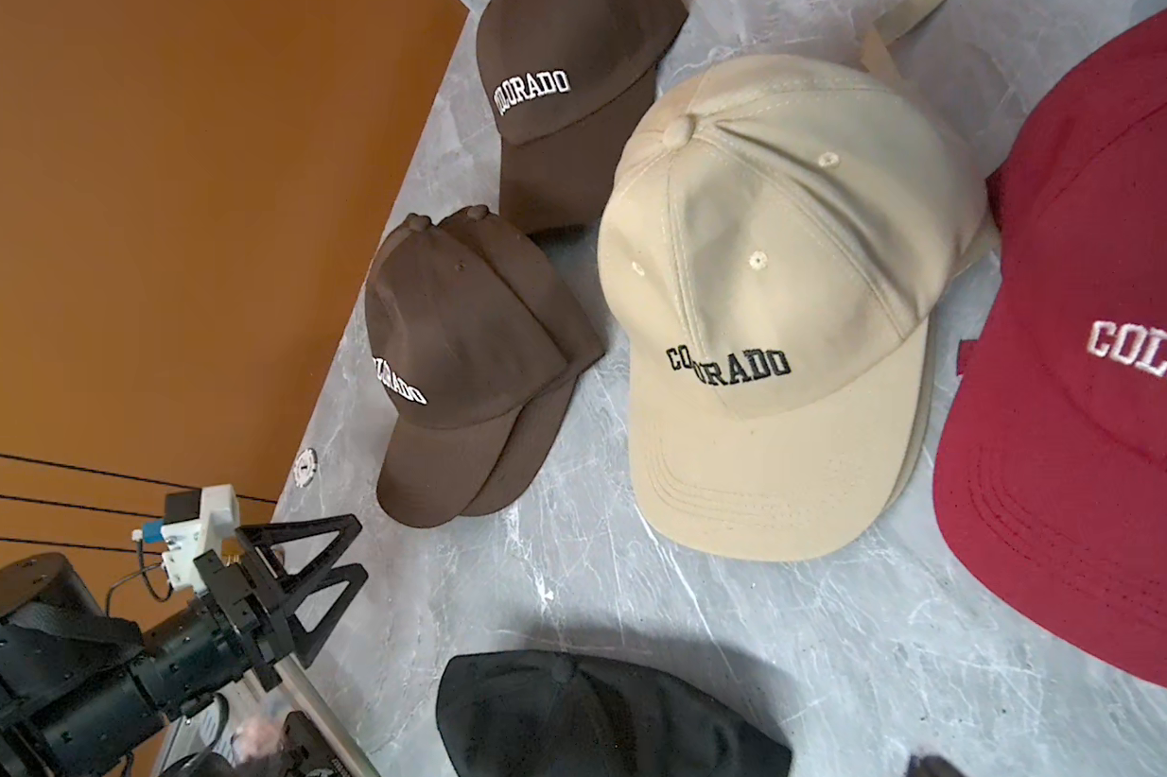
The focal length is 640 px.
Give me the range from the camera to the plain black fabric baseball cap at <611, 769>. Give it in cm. Approximately 32.5 centimeters.
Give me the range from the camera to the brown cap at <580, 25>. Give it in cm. Approximately 47.6 centimeters.
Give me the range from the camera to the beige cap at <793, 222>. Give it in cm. Approximately 30.0 centimeters.
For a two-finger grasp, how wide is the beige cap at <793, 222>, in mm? I'd say 182 millimeters.
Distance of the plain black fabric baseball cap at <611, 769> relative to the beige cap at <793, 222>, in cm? That's roughly 26.8 centimeters.
